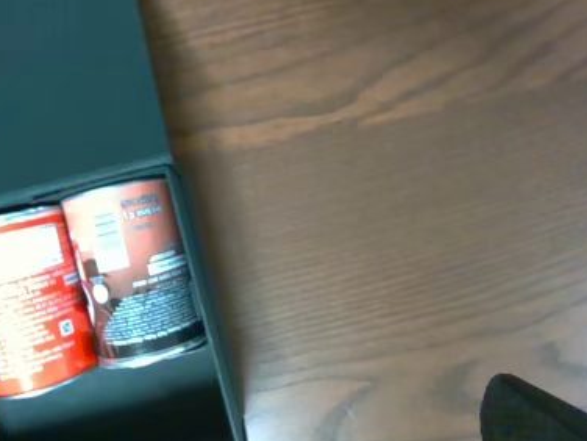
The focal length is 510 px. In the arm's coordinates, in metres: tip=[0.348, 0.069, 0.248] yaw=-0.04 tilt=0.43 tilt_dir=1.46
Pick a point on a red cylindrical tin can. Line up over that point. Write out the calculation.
Red cylindrical tin can: at (16, 265)
Where the gripper would land: (218, 278)
Offset right in the image ≈ -0.113 m
Offset up in the image ≈ 0.015 m
Image right, in the arm's axes = (cos(yaw), sin(yaw)) = (cos(-0.04), sin(-0.04)) = (0.999, -0.040)
Image up, in the arm's axes = (-sin(yaw), cos(yaw)) = (0.040, 0.999)
Move = offset right × image right + offset up × image up = -0.113 × (0.999, -0.040) + 0.015 × (0.040, 0.999) = (-0.112, 0.020) m
Target = tip + move = (0.348, 0.069) + (-0.112, 0.020) = (0.236, 0.089) m
Distance to move = √((-0.112)² + 0.020²) = 0.114 m
Lined up before moving (within 0.02 m)? 0.114 ≥ 0.02, so no
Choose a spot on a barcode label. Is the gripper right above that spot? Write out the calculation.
Barcode label: at (110, 240)
Where the gripper would land: (218, 278)
Offset right in the image ≈ -0.060 m
Offset up in the image ≈ 0.029 m
Image right, in the arm's axes = (cos(yaw), sin(yaw)) = (cos(-0.04), sin(-0.04)) = (0.999, -0.040)
Image up, in the arm's axes = (-sin(yaw), cos(yaw)) = (0.040, 0.999)
Move = offset right × image right + offset up × image up = -0.060 × (0.999, -0.040) + 0.029 × (0.040, 0.999) = (-0.059, 0.031) m
Target = tip + move = (0.348, 0.069) + (-0.059, 0.031) = (0.289, 0.100) m
Distance to move = √((-0.059)² + 0.031²) = 0.067 m
Lined up (within 0.02 m)? 0.067 ≥ 0.02, so no
